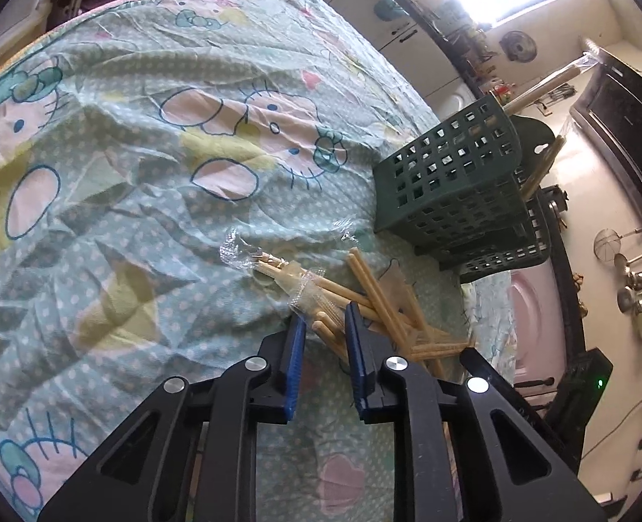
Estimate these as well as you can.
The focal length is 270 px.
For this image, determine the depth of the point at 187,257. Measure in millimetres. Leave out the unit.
98
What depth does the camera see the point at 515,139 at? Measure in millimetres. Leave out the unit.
116
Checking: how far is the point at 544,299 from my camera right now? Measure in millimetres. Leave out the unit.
487
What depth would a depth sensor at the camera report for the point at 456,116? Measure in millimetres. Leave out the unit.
160
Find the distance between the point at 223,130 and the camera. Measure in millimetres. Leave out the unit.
125
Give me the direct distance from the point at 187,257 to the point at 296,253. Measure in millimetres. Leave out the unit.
56
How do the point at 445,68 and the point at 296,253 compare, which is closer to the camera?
point at 296,253
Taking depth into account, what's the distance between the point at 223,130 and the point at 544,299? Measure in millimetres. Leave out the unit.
731
